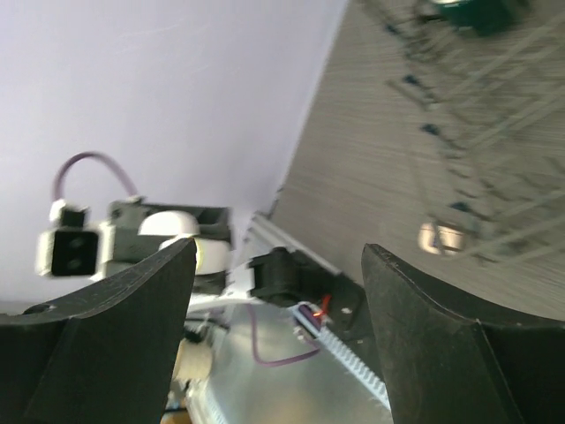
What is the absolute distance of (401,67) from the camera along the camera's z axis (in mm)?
592

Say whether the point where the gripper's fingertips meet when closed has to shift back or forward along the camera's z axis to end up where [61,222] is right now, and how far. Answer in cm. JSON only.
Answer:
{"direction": "forward", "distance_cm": 13.9}

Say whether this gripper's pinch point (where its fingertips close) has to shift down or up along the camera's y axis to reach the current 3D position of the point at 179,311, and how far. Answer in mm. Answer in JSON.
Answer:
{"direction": "down", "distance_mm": 19}

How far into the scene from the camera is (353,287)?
22.40 inches

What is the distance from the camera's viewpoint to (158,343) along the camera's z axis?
107 mm

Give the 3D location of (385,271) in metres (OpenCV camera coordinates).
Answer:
(0.034, 0.020, 0.115)

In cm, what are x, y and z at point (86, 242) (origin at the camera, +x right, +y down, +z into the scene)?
(-17.3, 2.7, 30.0)

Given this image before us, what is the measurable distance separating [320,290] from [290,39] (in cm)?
56.5

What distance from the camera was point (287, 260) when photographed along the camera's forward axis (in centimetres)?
55.3

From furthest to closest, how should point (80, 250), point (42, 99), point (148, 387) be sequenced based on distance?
1. point (42, 99)
2. point (80, 250)
3. point (148, 387)

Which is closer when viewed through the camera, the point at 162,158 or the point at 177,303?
the point at 177,303

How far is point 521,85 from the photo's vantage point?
41.3 cm

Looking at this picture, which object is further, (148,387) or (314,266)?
(314,266)

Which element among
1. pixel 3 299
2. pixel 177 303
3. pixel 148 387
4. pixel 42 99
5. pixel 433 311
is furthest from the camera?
pixel 3 299

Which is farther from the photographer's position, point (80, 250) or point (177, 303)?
point (80, 250)

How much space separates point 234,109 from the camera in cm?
77.5

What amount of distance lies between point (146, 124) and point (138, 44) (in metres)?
0.15

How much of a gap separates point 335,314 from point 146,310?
525mm

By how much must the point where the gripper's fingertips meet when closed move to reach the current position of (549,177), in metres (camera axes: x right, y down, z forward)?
(0.300, -0.056, 0.233)

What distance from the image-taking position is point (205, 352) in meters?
0.90

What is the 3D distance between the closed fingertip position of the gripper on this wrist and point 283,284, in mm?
393

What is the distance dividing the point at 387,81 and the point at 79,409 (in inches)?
25.45

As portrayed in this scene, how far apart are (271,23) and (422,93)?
15.49 inches

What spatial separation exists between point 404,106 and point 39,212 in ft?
2.27

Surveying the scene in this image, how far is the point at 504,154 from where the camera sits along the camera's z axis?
427mm

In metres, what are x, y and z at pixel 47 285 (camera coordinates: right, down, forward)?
(-0.484, 0.152, 0.699)

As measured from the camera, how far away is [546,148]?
1.278 ft
